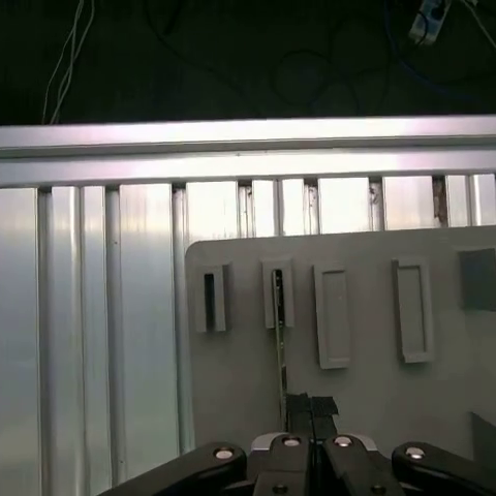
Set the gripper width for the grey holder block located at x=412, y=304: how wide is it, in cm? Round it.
~2 cm.
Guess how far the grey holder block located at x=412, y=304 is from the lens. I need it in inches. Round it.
~9 in.
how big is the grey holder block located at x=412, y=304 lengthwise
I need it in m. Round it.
~0.06 m.
